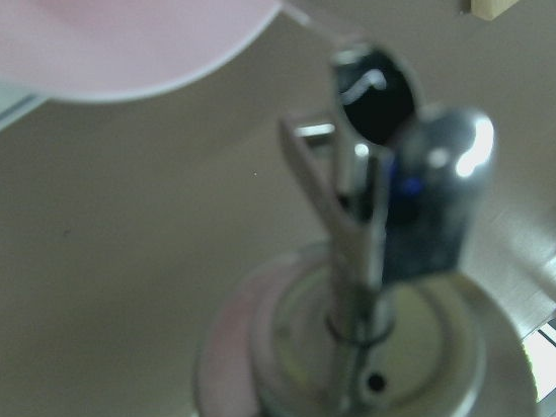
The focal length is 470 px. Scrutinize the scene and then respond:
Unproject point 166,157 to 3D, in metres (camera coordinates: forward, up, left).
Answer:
(0.248, 0.027, 0.058)

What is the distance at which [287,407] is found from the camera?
127 mm

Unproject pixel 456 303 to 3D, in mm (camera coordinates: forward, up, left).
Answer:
(147, -30, -57)

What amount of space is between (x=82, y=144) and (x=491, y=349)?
7.46 inches

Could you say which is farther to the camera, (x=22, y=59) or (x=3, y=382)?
(x=3, y=382)

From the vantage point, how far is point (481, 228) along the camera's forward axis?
0.53m

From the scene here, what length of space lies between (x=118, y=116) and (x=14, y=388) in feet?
0.63

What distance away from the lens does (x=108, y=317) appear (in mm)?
299

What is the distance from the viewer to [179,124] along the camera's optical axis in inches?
9.44

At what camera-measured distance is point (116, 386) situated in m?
0.35

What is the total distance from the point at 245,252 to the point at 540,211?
1.493 ft

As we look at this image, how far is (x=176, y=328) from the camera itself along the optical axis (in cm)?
34.3

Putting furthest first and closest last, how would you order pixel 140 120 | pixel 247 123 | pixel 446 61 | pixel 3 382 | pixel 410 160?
pixel 446 61 → pixel 3 382 → pixel 247 123 → pixel 140 120 → pixel 410 160

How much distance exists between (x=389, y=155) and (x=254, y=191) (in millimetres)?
202

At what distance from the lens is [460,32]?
12.15 inches

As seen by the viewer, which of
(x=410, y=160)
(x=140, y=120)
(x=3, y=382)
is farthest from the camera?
(x=3, y=382)

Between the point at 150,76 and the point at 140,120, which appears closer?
the point at 150,76

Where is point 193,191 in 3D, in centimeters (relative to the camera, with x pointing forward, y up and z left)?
(27.2, 1.0, 4.8)

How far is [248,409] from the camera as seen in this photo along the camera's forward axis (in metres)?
0.14

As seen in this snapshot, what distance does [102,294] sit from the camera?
0.931 ft

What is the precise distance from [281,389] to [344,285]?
35 millimetres

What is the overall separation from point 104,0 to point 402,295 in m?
0.11
